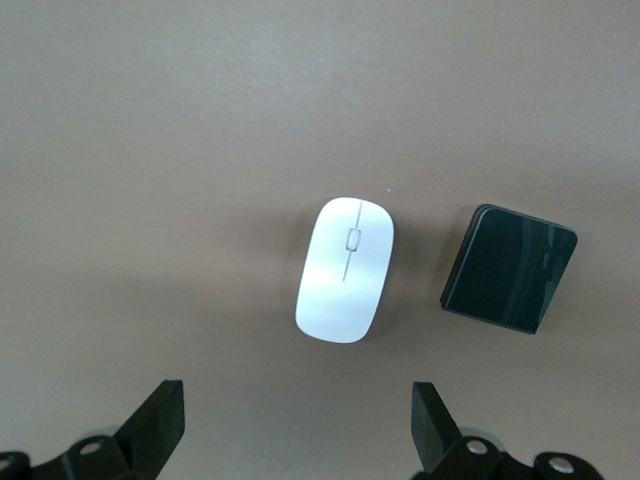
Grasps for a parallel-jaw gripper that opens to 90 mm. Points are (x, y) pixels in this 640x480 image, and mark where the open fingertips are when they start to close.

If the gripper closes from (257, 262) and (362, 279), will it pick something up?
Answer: No

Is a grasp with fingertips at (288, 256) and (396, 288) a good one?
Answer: Yes

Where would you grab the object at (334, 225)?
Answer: [[291, 260], [394, 283]]

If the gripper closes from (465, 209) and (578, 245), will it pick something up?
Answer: Yes

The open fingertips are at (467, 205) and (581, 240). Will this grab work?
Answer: Yes

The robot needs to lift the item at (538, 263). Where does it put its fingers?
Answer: [[461, 220], [575, 250]]

